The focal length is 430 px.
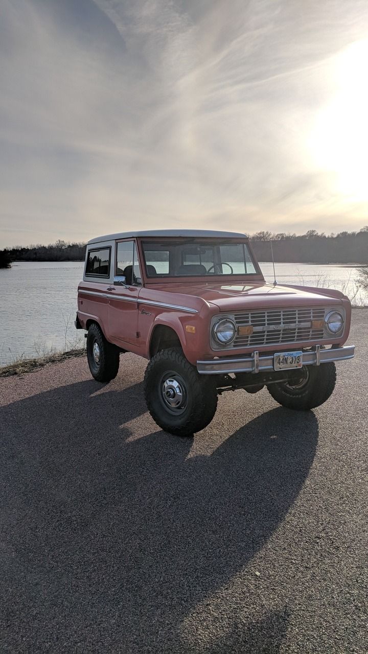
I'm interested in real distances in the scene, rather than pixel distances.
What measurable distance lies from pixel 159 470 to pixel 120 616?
1.58 meters

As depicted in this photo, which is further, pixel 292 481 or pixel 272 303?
pixel 272 303

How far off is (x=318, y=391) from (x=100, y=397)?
9.38ft

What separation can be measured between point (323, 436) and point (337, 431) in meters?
0.22

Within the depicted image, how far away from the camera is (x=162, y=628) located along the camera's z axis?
2.10 meters

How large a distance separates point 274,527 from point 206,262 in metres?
3.52

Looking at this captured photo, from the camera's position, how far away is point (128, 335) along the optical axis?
5.45m

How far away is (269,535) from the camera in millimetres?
2816

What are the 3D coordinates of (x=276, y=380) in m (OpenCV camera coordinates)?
(0.97, 0.56, 4.48)

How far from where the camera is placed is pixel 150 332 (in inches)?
189

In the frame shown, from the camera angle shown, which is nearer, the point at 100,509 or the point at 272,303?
the point at 100,509

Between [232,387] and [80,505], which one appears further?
[232,387]

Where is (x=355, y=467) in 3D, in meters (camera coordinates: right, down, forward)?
(1.50, 1.23, 3.75)

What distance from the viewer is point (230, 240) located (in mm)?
5855

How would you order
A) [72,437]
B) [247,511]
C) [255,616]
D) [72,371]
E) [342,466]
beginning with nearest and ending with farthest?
[255,616], [247,511], [342,466], [72,437], [72,371]

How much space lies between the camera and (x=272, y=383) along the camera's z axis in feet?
15.6

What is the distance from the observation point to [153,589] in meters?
2.35

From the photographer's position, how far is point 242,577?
2.44m

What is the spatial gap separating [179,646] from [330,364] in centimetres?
348

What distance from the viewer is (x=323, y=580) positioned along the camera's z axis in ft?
7.94

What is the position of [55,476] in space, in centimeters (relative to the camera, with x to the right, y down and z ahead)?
(-109, 128, 365)

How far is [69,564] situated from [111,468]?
1.24 metres

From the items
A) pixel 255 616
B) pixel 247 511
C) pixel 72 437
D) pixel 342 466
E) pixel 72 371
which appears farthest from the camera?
pixel 72 371
